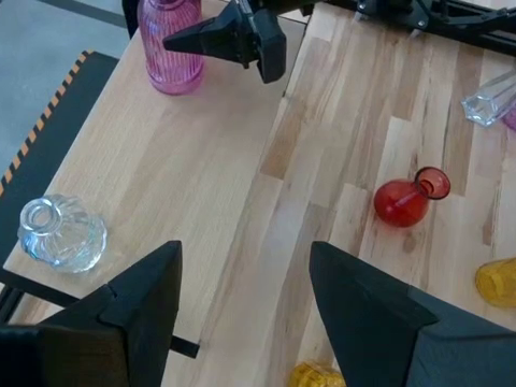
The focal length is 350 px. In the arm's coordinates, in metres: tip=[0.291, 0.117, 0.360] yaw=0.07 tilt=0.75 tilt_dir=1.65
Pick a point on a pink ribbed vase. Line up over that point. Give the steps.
Pink ribbed vase: pixel (175, 68)
Where the gripper would land: (230, 322)
Gap right in the picture ~ -0.058 m
Gap up in the picture ~ 0.242 m
Picture right, in the arm's axes = (cos(yaw), sin(yaw)) = (cos(0.07), sin(0.07)) = (0.998, 0.070)
Picture up, in the arm's axes = (-sin(yaw), cos(yaw)) = (-0.070, 0.998)
Move = gap right * picture right + gap up * picture up = -0.058 * (0.998, 0.070) + 0.242 * (-0.070, 0.998) = (-0.075, 0.237) m
Goal = tip + move = (0.291, 0.117) + (-0.075, 0.237) = (0.216, 0.354) m
Length of the move = sqrt((-0.075)**2 + 0.237**2) = 0.249 m
Lined up already (within 0.02 m)? 0.249 >= 0.02, so no
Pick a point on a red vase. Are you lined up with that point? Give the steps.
Red vase: pixel (404, 195)
Where the gripper would land: (230, 322)
Gap right in the picture ~ 0.227 m
Gap up in the picture ~ 0.153 m
Picture right, in the arm's axes = (cos(yaw), sin(yaw)) = (cos(0.07), sin(0.07)) = (0.998, 0.070)
Picture up, in the arm's axes = (-sin(yaw), cos(yaw)) = (-0.070, 0.998)
Move = gap right * picture right + gap up * picture up = 0.227 * (0.998, 0.070) + 0.153 * (-0.070, 0.998) = (0.216, 0.169) m
Goal = tip + move = (0.291, 0.117) + (0.216, 0.169) = (0.507, 0.286) m
Length of the move = sqrt(0.216**2 + 0.169**2) = 0.274 m
Lined up (within 0.02 m)? 0.274 >= 0.02, so no
